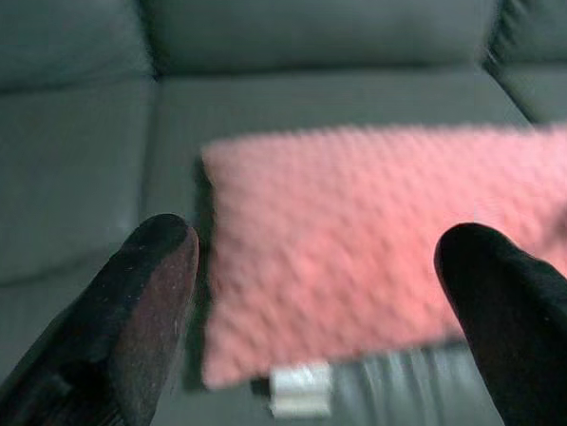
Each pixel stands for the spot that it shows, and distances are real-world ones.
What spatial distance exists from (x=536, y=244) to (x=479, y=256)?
0.825 ft

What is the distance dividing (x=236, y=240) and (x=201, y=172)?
0.508ft

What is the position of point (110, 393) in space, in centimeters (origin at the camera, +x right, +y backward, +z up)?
(-2.6, -5.9, -2.7)

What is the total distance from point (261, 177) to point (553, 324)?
29.2 centimetres

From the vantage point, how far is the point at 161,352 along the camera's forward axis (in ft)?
0.260

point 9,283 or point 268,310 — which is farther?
point 9,283

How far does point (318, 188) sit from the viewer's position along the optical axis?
333 millimetres

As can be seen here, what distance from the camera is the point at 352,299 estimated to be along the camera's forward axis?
28.6cm

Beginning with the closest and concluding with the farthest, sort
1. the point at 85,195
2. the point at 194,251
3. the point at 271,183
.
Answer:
the point at 194,251, the point at 271,183, the point at 85,195

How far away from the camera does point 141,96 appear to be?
51.6 cm

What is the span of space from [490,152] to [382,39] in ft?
0.877

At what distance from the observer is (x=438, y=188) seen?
322 millimetres

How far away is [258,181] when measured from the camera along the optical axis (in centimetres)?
34.0

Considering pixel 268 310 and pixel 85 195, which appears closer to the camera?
pixel 268 310

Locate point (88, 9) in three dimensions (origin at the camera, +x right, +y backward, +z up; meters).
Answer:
(-0.240, -0.481, 0.250)

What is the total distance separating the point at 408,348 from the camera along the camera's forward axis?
32.4 cm

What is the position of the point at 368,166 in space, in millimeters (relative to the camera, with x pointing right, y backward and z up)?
(78, -350, 42)

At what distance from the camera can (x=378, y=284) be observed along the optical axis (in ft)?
0.946

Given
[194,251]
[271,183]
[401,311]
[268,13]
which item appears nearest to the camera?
[194,251]

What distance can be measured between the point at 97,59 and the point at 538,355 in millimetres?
577

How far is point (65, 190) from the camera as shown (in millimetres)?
421

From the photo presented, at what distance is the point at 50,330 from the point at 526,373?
0.265 feet

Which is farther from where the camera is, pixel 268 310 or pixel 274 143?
pixel 274 143
